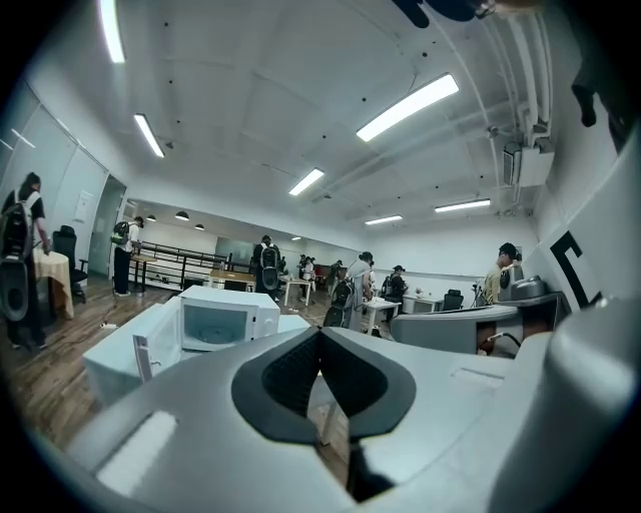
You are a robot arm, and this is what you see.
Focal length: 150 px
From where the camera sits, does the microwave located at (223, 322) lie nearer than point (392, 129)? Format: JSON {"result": true}
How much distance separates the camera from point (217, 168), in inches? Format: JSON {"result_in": 132.4}
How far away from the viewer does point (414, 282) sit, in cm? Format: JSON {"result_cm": 443.9}
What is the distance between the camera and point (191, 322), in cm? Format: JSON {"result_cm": 56.0}
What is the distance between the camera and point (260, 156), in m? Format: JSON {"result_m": 3.172}
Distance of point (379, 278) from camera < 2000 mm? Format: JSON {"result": false}
